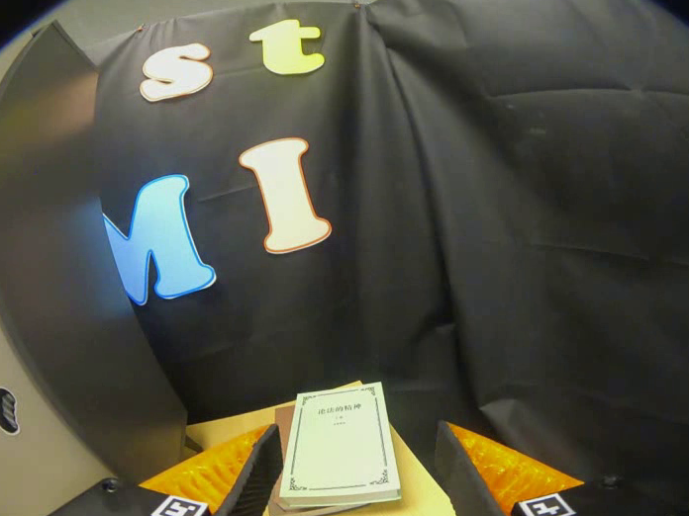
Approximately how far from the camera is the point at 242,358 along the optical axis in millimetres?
717

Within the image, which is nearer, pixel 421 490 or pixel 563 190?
pixel 421 490

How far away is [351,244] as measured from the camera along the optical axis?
803 millimetres

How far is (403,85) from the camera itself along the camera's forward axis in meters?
0.722

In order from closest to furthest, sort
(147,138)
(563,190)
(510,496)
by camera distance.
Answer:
1. (510,496)
2. (563,190)
3. (147,138)

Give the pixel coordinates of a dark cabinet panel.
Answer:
(49,282)

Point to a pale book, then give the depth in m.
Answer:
(341,445), 0.393 m

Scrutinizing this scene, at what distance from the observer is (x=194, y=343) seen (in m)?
0.668

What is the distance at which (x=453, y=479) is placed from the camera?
0.092 metres

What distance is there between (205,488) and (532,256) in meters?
0.633

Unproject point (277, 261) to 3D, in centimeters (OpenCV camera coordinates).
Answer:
(-15.9, 0.7, 74.6)

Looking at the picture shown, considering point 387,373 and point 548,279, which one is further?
point 387,373

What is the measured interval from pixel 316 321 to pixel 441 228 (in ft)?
1.299

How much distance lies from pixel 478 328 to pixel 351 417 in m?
0.372

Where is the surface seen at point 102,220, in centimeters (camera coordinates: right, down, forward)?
(-41.6, -9.0, 43.2)

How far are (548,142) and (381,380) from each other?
0.785 metres

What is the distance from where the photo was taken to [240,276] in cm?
71.0

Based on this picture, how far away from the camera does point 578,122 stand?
1.346 ft

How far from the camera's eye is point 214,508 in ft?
0.199
